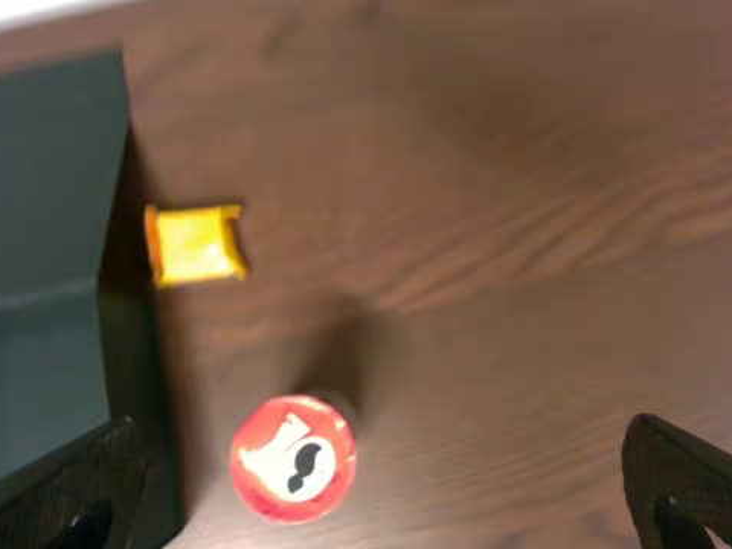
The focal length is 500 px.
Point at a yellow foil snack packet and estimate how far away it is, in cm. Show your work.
Location: (191, 241)
Opposite edges: (148, 247), (235, 238)
Size in the image = √((235 - 148)² + (247 - 238)²) = 87 px
Real size ≈ 6.8 cm
Depth = focal length × real size / size in the image = 500 × 6.8 / 87 = 39.1 cm
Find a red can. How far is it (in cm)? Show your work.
Location: (293, 447)
Opposite edges: (248, 506), (340, 415)
Size in the image = √((340 - 248)² + (506 - 415)²) = 129 px
Real size ≈ 7.3 cm
Depth = focal length × real size / size in the image = 500 × 7.3 / 129 = 28.3 cm
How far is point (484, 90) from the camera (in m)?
0.428
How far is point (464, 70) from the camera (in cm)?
43.2
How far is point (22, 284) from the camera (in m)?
0.331
